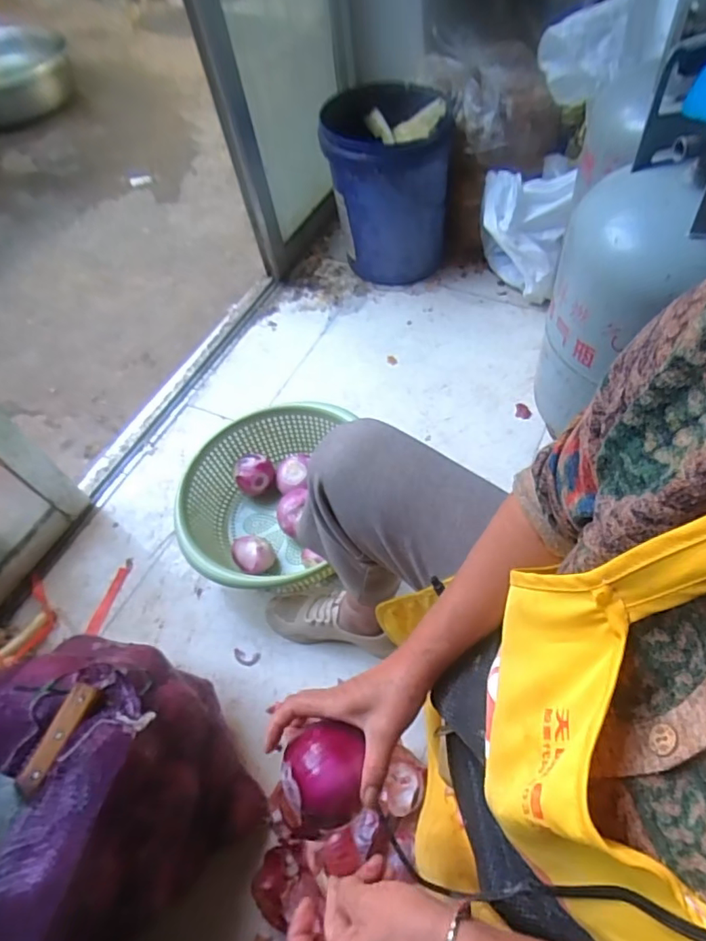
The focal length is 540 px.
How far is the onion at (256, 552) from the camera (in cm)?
99.9
